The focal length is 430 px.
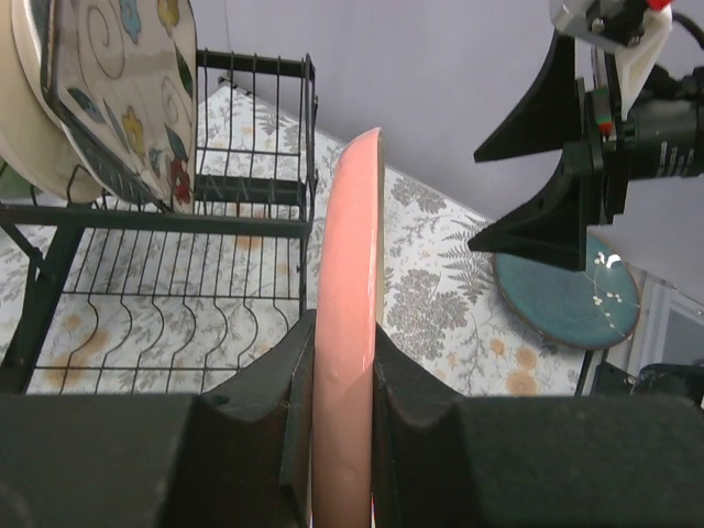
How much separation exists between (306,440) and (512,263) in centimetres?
58.1

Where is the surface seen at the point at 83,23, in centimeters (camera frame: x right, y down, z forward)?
(-12.7, -11.9, 20.8)

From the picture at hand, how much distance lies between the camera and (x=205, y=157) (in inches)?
25.95

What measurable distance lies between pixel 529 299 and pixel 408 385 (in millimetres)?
561

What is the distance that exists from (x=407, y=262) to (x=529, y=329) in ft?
0.614

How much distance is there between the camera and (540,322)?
56.3 cm

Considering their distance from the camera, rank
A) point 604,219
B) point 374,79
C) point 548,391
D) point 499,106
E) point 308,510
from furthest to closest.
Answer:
point 374,79, point 499,106, point 548,391, point 604,219, point 308,510

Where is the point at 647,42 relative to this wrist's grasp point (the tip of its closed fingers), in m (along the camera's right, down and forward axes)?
(0.144, -0.124, 0.050)

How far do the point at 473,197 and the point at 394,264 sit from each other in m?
0.209

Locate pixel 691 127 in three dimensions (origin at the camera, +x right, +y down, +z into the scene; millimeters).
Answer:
(189, -77, 232)

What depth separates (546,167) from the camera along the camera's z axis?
2.015 ft

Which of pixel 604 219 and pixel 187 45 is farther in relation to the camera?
pixel 187 45

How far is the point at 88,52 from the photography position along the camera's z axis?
0.694 ft

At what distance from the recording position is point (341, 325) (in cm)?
10.6

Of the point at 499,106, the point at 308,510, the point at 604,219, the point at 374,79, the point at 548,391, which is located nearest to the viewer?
the point at 308,510

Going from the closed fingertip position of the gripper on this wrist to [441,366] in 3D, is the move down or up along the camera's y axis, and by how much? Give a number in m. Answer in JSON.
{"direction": "down", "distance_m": 0.104}

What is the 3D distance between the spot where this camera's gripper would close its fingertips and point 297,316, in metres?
0.396

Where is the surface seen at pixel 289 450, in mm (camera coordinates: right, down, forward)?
(-8, 28, 65)

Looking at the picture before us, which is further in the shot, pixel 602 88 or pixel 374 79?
pixel 374 79

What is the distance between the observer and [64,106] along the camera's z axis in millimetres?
180

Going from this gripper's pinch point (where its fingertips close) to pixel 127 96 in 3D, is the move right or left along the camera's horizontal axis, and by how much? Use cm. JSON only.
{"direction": "left", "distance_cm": 12.9}

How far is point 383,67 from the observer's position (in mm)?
631

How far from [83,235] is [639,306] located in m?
0.749

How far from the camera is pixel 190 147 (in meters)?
0.372

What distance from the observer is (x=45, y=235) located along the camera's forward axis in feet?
1.810

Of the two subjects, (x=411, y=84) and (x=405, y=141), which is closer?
(x=411, y=84)

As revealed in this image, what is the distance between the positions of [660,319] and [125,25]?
724 millimetres
